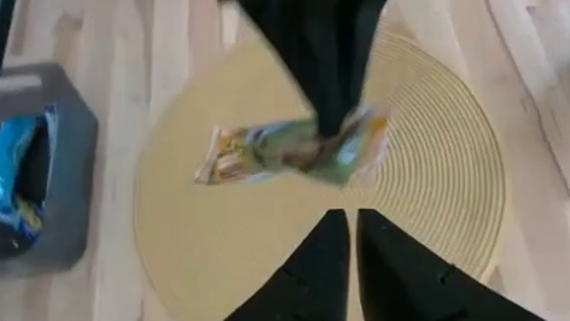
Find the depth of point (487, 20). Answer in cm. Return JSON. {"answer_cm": 50.5}
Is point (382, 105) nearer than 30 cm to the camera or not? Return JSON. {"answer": false}
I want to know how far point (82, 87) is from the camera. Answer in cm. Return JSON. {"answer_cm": 54.4}
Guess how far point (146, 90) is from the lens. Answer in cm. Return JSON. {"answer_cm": 53.0}
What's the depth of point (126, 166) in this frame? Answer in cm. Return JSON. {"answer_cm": 49.2}
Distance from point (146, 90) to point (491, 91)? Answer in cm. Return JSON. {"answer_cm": 37.5}
